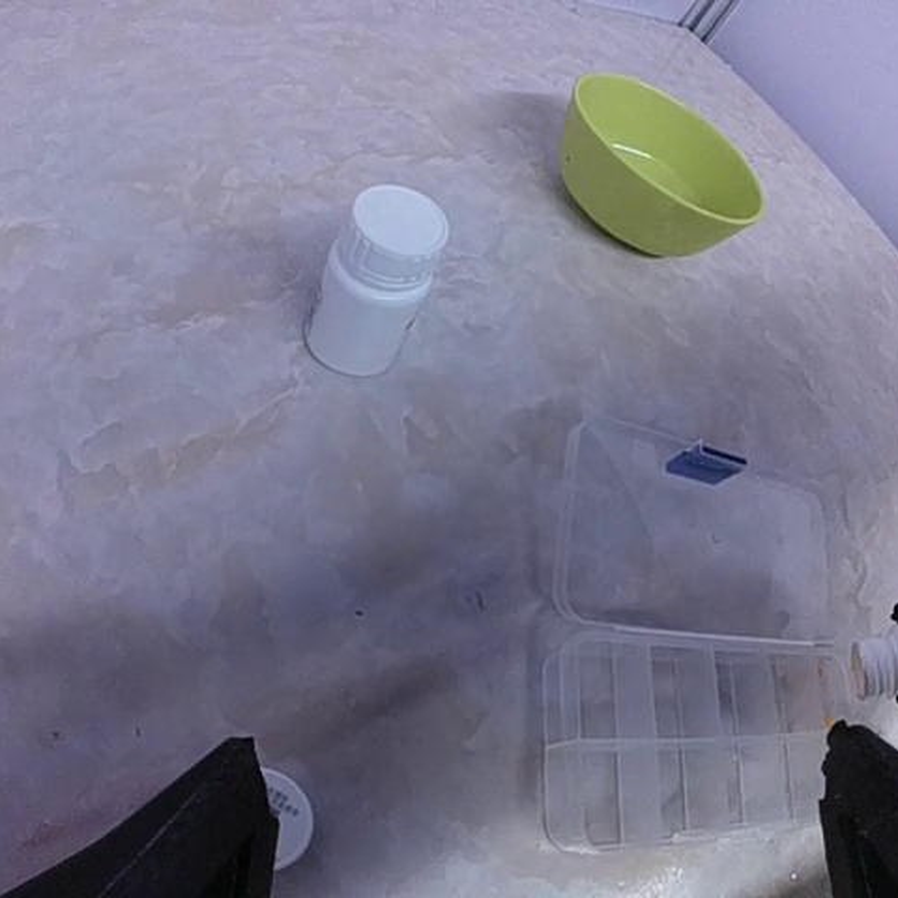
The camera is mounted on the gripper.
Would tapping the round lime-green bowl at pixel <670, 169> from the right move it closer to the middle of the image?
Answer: Yes.
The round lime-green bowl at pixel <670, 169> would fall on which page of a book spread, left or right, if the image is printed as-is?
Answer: Right.
